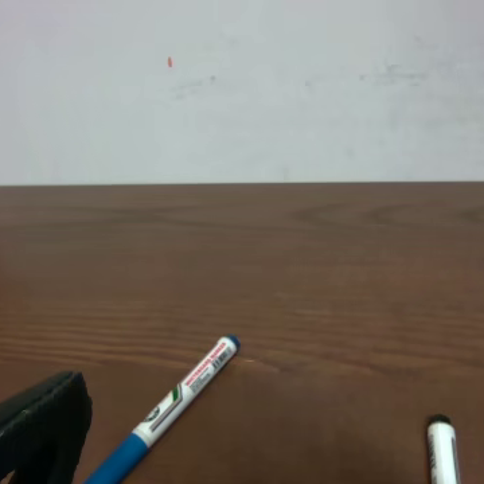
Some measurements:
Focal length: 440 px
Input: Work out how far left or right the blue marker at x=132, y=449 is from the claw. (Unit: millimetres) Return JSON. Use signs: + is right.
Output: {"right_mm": -93}
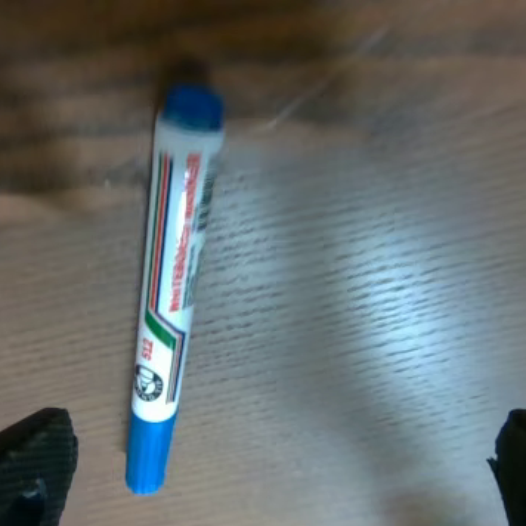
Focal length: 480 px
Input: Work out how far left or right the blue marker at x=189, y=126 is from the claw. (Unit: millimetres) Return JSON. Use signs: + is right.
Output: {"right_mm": -20}
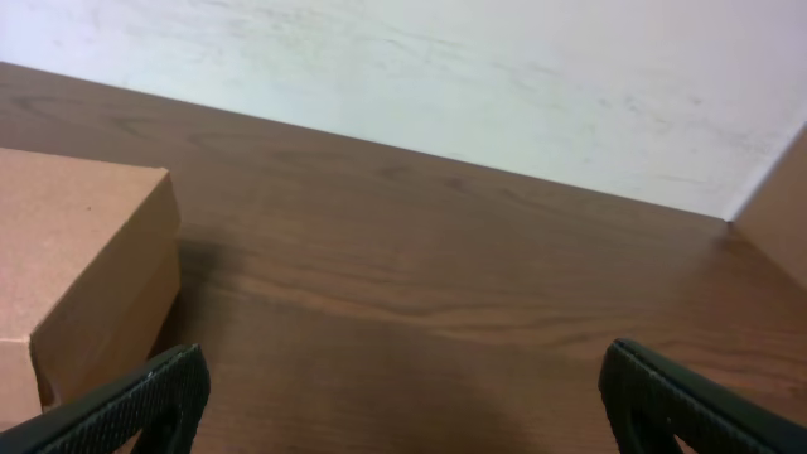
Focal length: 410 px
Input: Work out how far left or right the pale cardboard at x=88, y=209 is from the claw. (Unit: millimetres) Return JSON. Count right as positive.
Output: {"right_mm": -153}
